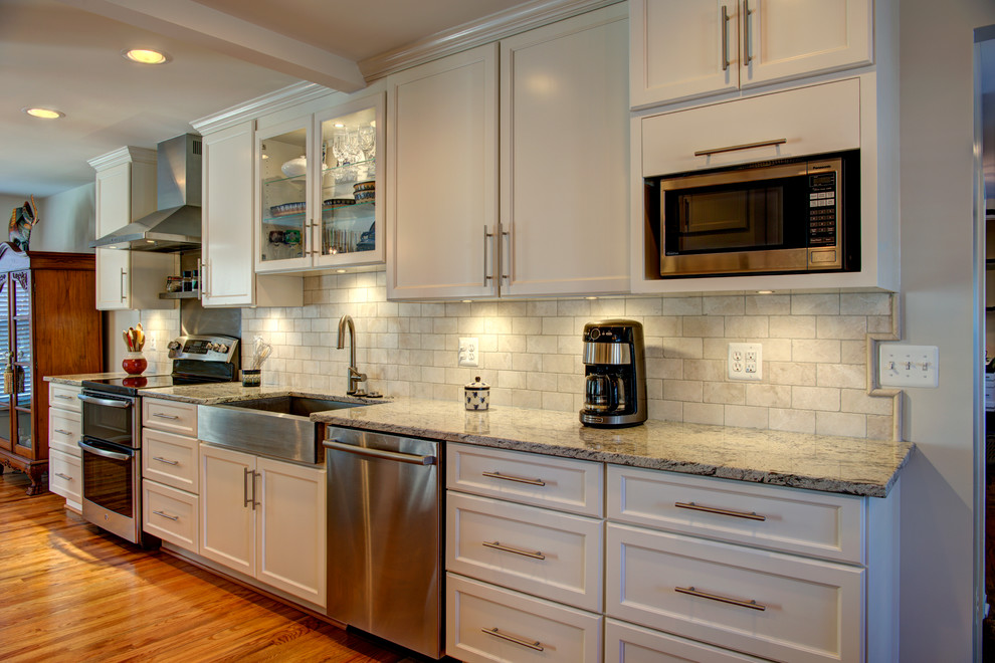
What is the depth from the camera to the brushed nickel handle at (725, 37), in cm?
171.8
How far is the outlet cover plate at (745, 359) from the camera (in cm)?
204.3
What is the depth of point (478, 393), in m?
2.463
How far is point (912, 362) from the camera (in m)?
1.785
